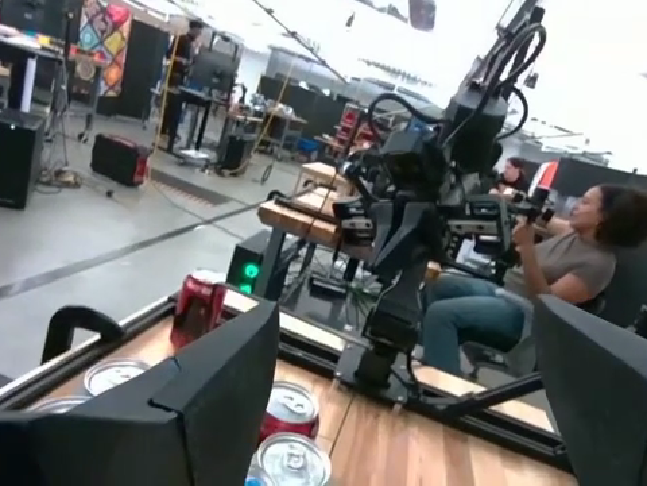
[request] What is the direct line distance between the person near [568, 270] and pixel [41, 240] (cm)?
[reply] Approximately 300.2 centimetres.
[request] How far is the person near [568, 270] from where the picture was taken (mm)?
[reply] Roughly 1687 millimetres.
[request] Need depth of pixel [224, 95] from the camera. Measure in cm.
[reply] Estimated at 547.5 centimetres.
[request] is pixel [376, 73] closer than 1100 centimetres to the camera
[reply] yes
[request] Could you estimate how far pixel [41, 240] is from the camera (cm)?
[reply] The camera is 286.4 centimetres from pixel [41, 240].
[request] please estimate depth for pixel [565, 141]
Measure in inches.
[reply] Close to 170.5 inches.
